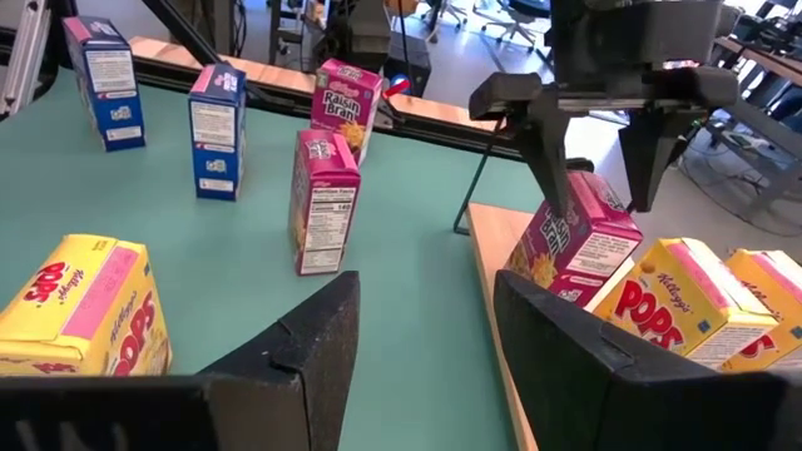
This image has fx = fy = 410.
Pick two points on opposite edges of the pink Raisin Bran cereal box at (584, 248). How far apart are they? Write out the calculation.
Actual size: about 8.0 cm
Edges: (538, 209), (611, 272)
Size in the image = sqrt((611 - 538)^2 + (272 - 209)^2) = 96 px
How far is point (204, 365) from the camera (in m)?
0.308
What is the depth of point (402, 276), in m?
0.428
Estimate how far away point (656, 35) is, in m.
0.229
